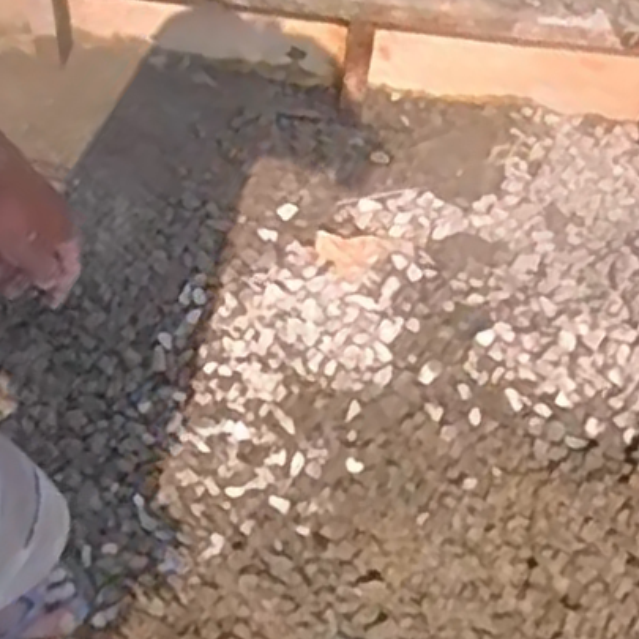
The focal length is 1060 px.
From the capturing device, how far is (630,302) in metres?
1.329

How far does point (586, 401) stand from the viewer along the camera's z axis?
1.293m

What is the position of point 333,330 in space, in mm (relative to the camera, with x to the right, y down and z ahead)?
(18, 13, 1403)

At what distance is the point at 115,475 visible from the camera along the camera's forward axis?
1.485m

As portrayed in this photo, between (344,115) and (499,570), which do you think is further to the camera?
(344,115)

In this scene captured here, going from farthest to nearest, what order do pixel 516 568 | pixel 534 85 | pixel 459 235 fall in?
pixel 534 85 → pixel 459 235 → pixel 516 568

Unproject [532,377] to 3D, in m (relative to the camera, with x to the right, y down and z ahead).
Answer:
(0.258, 0.069, 1.314)

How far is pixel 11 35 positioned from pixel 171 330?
0.518 metres

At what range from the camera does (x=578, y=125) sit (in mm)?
1660

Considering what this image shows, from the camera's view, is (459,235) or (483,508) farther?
(459,235)

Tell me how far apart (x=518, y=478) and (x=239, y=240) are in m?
0.498

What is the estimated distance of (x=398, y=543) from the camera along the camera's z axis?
1.393 meters

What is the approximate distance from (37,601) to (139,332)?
14.96 inches

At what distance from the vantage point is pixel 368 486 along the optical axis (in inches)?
55.42

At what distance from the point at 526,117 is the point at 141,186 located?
60.9 cm

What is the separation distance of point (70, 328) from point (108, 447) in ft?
0.582

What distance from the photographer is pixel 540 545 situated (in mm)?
1314

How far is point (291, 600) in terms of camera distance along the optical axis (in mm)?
1384

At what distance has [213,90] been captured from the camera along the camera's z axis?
5.335ft

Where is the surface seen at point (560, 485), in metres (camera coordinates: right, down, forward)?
(0.285, 0.194, 1.295)

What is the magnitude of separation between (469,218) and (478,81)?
0.317m

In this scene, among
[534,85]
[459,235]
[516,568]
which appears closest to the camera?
[516,568]

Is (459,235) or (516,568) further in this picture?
(459,235)
